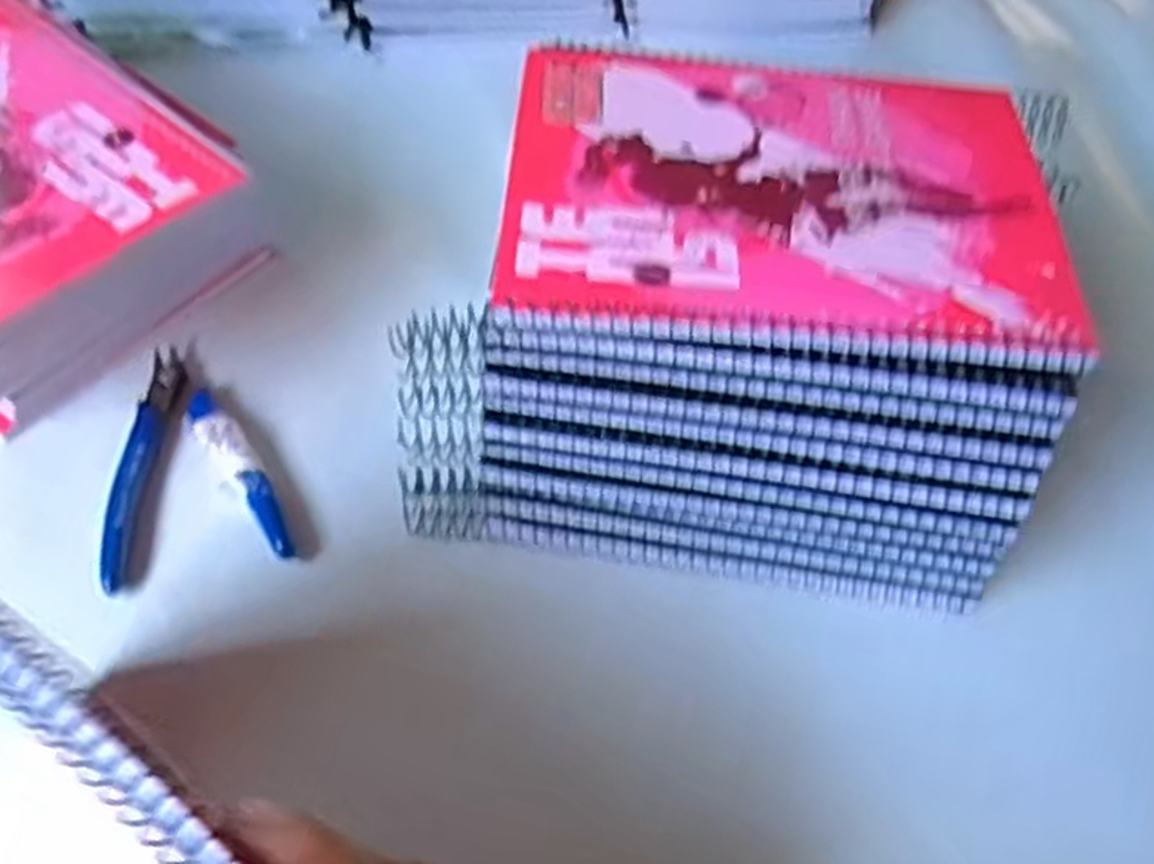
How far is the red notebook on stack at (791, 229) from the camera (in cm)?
37.1
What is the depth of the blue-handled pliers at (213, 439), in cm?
41.9
